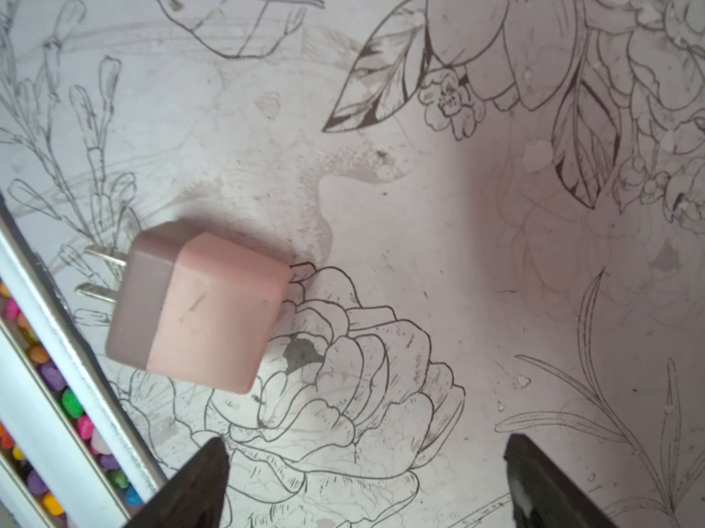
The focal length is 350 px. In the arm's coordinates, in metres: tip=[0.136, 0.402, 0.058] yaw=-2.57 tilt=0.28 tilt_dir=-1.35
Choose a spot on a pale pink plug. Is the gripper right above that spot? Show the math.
Pale pink plug: pixel (198, 298)
Going straight down, the gripper lands at: (359, 367)
Gap right in the image ≈ -0.050 m
Gap up in the image ≈ 0.037 m
Image right, in the arm's axes = (cos(yaw), sin(yaw)) = (cos(-2.57), sin(-2.57)) = (-0.841, -0.541)
Image up, in the arm's axes = (-sin(yaw), cos(yaw)) = (0.541, -0.841)
Move = gap right × image right + gap up × image up = -0.050 × (-0.841, -0.541) + 0.037 × (0.541, -0.841) = (0.062, -0.004) m
Goal = tip + move = (0.136, 0.402) + (0.062, -0.004) = (0.198, 0.398) m
Distance to move = √(0.062² + (-0.004)²) = 0.062 m
Lined up (within 0.02 m)? 0.062 ≥ 0.02, so no
